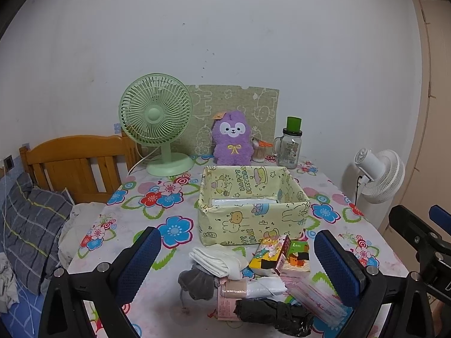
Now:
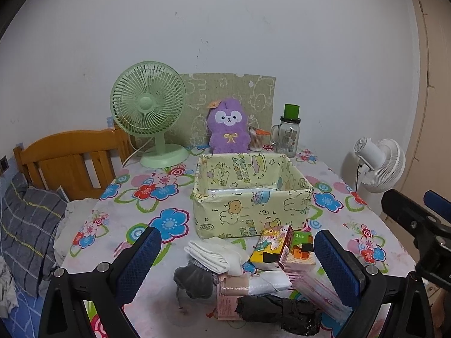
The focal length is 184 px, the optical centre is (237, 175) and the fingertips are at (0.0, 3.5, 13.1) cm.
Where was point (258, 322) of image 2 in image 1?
[254, 322]
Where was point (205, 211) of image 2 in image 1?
[208, 220]
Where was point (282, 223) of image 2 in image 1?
[280, 233]
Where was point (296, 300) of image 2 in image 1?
[290, 304]
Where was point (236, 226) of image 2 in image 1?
[238, 234]
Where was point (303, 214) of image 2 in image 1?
[300, 224]
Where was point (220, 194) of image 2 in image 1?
[223, 205]
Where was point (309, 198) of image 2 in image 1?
[306, 210]
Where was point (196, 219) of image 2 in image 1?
[201, 228]
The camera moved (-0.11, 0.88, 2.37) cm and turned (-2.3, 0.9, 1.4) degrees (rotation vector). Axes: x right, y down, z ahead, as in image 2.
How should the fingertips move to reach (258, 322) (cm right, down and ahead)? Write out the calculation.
In image 1: (254, 322)
Lens distortion: too large to triangulate
Depth by eye ≈ 17.1 cm
Right of the camera ≈ 2.6 cm
Down from the camera ≈ 17.8 cm
From the fingertips = (right, down, depth) - fingertips = (2.6, 17.8, 17.1) - (0.0, 3.5, 13.1) = (2.6, 14.3, 4.0) cm
Between the fingers? no
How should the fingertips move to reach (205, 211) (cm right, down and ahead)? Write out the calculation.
In image 1: (208, 220)
Lens distortion: small
Corrected for the turn = (208, 220) rotated by (2.3, -0.9, -1.4) degrees = (206, 213)
Shift in y = 213 - 211 = 2 px, too small to triangulate
Depth by eye ≈ 26.6 cm
Right of the camera = (x - centre x) * depth / focal length = (205 - 237) * 26.6 / 184 = -4.6 cm
Down from the camera = (y - centre y) * depth / focal length = (211 - 175) * 26.6 / 184 = 5.2 cm
From the fingertips = (right, down, depth) - fingertips = (-4.6, 5.2, 26.6) - (0.0, 3.5, 13.1) = (-4.6, 1.7, 13.5) cm
Between the fingers? no
